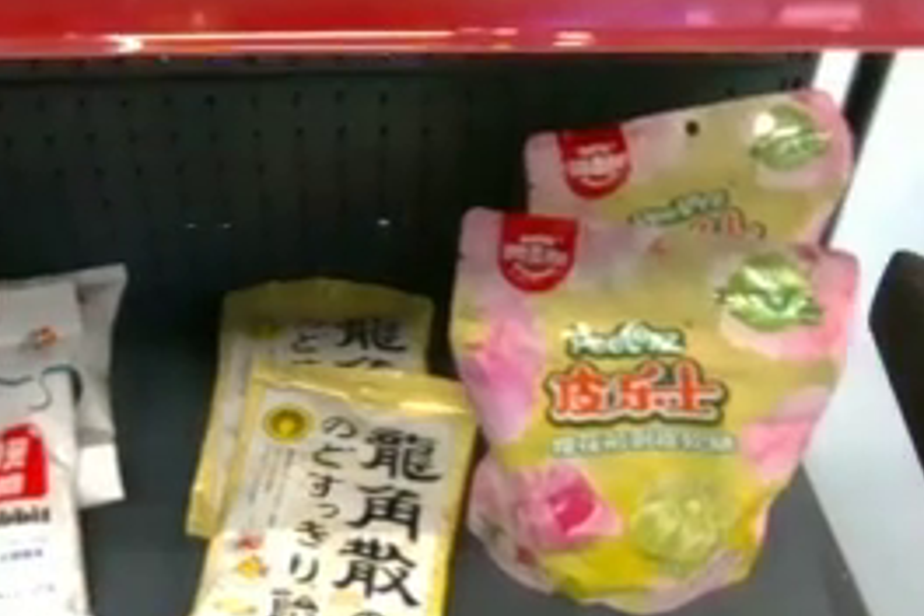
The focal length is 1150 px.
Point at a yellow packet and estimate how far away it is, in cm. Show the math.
Location: (330, 547)
Edge pixels: (231, 504), (452, 541)
Size in pixels = sqrt((452 - 231)**2 + (541 - 504)**2) = 224 px
Physical size ~ 11.8 cm
Distance = focal length * physical size / size in pixels = 1150 * 11.8 / 224 = 60.6 cm
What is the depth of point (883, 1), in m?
0.266
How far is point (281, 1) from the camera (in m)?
0.265
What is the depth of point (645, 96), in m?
0.657
